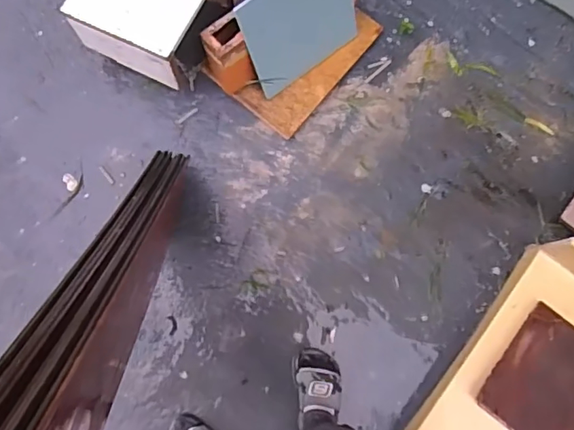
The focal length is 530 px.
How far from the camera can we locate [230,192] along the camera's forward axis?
1.336 meters

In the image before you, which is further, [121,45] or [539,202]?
[539,202]

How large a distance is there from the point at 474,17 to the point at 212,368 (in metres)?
1.142

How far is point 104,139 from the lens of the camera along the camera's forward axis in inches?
51.81

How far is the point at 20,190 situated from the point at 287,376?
817 mm

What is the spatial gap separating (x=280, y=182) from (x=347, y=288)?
312 mm

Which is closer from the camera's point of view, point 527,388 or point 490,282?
point 527,388

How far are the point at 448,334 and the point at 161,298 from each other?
705mm

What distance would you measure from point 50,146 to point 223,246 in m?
0.513

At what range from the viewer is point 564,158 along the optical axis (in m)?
1.384

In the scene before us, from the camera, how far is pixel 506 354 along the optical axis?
1236 millimetres

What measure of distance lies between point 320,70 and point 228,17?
0.309 metres

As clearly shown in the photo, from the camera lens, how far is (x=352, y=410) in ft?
4.193

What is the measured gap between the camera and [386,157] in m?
1.372

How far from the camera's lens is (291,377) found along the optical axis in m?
1.288

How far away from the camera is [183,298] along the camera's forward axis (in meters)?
1.301

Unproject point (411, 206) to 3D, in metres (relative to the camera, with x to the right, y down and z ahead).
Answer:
(0.312, -0.023, 1.363)

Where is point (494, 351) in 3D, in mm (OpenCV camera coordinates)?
(467, 308, 1250)

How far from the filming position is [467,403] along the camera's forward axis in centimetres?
123.3

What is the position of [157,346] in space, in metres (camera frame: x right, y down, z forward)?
(-0.316, 0.320, 1.282)
